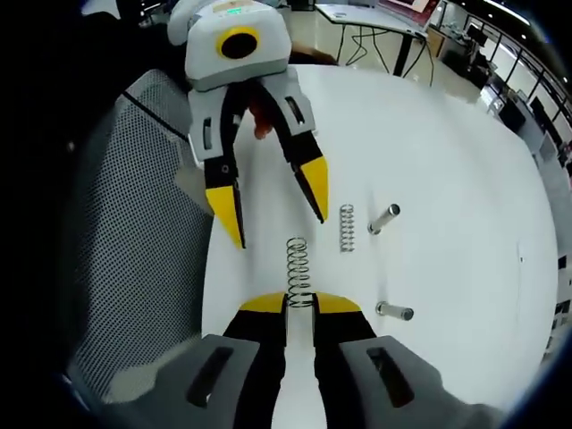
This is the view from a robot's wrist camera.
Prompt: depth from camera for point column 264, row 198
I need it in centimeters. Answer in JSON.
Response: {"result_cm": 23.2}

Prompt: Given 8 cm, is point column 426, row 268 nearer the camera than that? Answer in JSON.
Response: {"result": false}

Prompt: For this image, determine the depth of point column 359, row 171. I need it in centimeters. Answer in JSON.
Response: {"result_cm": 24.2}

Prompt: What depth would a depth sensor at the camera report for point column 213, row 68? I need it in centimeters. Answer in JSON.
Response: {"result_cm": 8.9}

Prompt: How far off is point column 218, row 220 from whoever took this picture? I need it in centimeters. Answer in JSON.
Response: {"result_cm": 22.6}

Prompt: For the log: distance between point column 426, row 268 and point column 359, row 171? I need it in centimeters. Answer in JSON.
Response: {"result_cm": 15.8}

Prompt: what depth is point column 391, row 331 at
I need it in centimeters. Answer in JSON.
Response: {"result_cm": 16.1}

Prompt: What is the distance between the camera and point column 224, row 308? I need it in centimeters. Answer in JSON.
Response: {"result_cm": 18.2}

